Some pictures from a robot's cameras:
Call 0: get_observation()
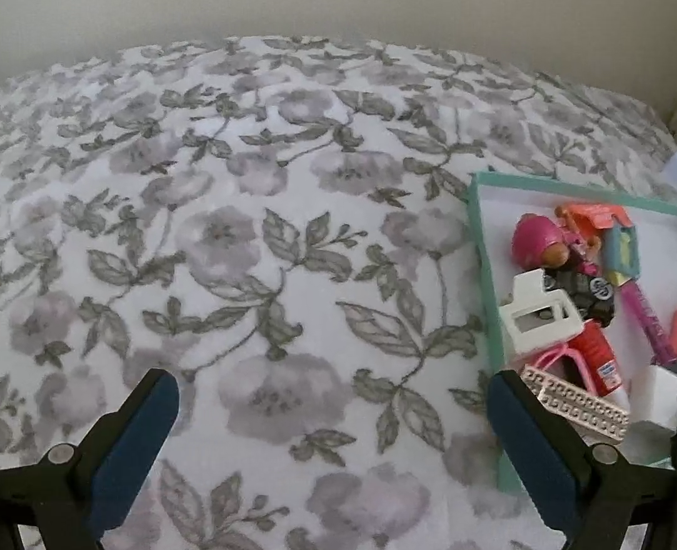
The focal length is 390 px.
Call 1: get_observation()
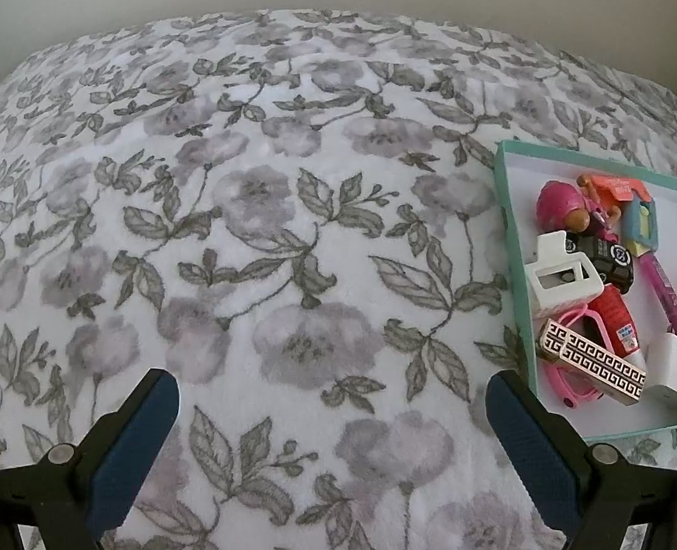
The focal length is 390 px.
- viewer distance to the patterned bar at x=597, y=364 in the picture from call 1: 185 mm
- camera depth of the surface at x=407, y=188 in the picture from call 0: 312 mm
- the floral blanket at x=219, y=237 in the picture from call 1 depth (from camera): 275 mm
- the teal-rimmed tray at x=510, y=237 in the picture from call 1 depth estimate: 254 mm
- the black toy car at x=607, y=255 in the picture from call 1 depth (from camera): 225 mm
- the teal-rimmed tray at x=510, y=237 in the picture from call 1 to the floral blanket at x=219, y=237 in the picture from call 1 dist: 212 mm
